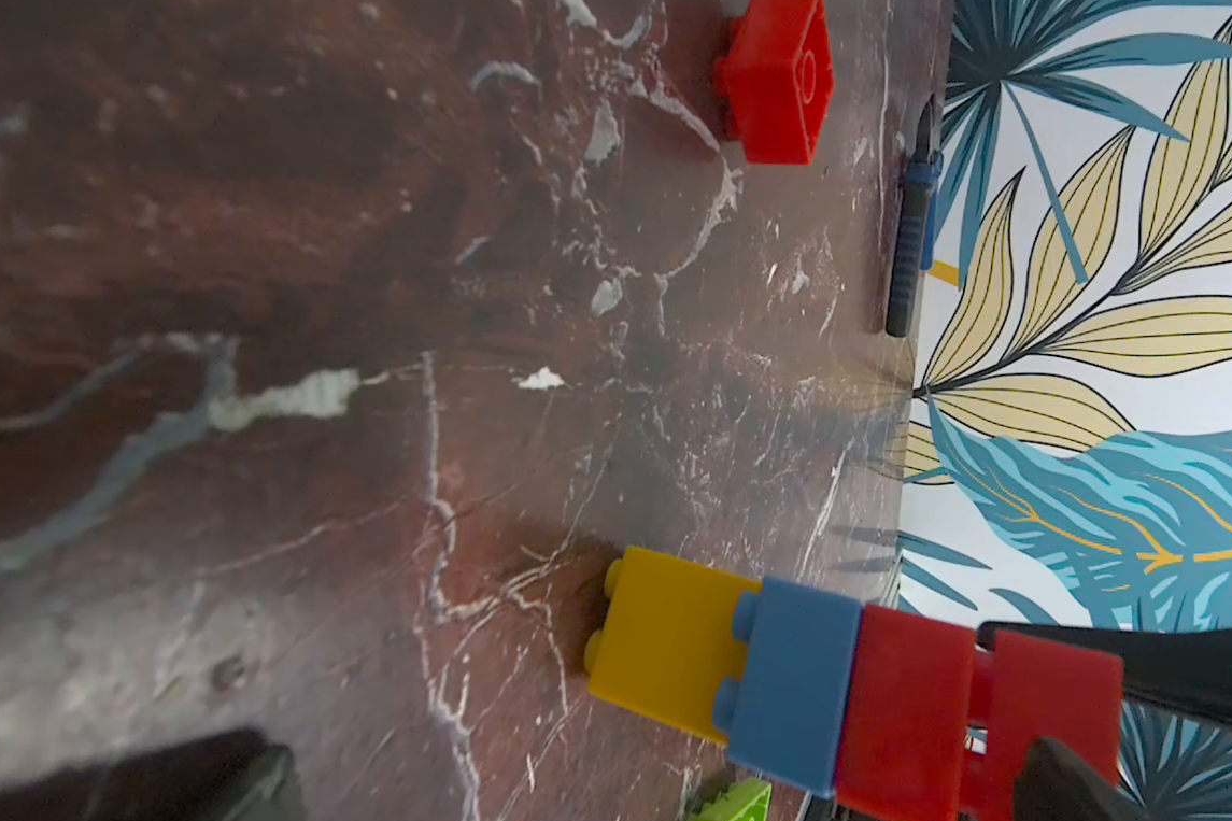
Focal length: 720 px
Looking through the camera, how would the yellow brick at pixel (664, 652) have to move, left/right, up/down and forward/back, to end up at the blue brick at pixel (779, 716)? Answer in inches. Roughly is fine.
1 inch right, 0 inches down, 1 inch back
Would the blue brick at pixel (779, 716) be narrow enough to fit between fingers spread 0.3 inches apart?
no
